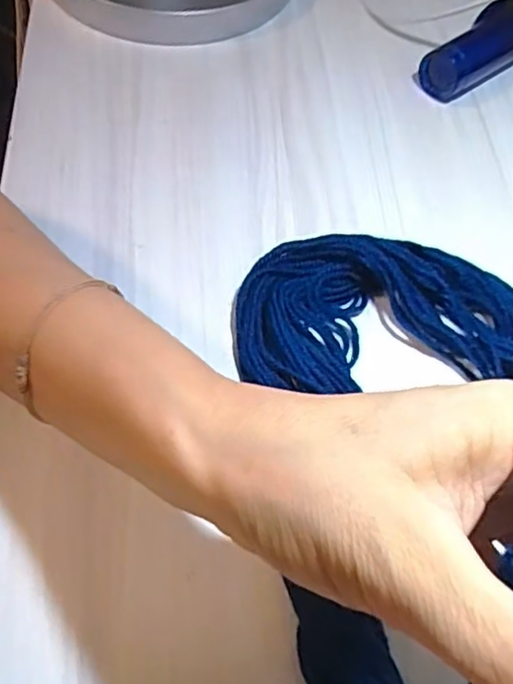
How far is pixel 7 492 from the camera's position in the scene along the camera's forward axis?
232mm

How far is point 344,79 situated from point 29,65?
192 mm

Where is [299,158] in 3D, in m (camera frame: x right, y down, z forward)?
(0.023, -0.105, 0.351)

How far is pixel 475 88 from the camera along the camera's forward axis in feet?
1.30

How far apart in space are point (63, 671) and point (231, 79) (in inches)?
12.54

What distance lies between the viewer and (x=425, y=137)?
0.37 meters

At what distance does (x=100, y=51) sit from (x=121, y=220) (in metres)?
0.13

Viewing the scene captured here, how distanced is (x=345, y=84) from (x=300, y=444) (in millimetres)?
301

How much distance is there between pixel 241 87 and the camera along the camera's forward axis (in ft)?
1.18

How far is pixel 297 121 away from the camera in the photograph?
36.5cm

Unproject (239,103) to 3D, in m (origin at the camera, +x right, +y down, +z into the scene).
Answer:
(-0.011, -0.138, 0.351)

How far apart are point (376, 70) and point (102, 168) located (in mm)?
185

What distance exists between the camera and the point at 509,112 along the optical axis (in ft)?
1.28

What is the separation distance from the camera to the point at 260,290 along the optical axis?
286 mm

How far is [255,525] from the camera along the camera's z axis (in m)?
0.14

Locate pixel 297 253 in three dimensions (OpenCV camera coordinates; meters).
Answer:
(0.018, -0.042, 0.288)

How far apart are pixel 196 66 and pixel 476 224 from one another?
0.624ft

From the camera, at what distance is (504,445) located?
0.14 m
